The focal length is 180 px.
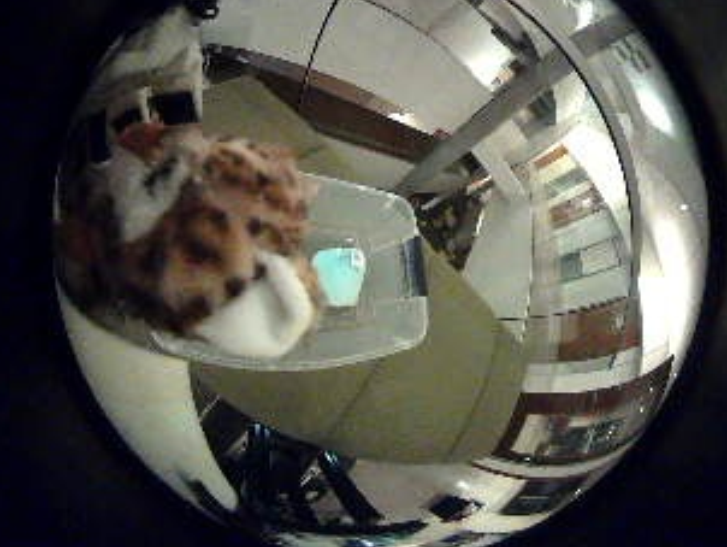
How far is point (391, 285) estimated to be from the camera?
1.339 feet

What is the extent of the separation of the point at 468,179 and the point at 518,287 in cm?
379.4

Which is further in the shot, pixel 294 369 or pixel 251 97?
pixel 251 97

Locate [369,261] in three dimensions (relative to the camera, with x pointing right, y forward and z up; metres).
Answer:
(0.016, 0.488, 0.032)

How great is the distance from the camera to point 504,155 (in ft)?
11.53

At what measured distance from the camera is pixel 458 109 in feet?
8.31

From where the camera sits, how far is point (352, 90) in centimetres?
249.5

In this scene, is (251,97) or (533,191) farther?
(533,191)

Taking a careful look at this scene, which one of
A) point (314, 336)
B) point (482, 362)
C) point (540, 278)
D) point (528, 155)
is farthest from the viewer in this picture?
point (528, 155)

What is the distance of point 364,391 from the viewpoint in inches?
18.22

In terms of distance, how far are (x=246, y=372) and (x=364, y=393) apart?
30.1 centimetres

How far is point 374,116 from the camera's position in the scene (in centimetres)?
298.7

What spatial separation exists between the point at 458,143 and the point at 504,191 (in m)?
1.94

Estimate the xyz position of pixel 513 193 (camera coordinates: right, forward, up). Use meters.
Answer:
(4.173, 3.622, 2.008)

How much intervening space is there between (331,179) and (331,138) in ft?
13.06

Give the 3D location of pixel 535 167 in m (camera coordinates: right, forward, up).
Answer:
(5.389, 3.397, 3.011)

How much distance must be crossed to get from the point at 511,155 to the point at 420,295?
616.7 centimetres

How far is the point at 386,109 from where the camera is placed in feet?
9.66

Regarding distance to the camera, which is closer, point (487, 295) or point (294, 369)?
point (294, 369)

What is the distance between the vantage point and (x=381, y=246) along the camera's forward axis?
1.449 feet

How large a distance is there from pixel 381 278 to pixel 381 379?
0.967ft

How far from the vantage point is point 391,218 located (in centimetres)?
39.9

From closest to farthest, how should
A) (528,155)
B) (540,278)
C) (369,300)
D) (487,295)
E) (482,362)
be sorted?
1. (369,300)
2. (482,362)
3. (540,278)
4. (487,295)
5. (528,155)
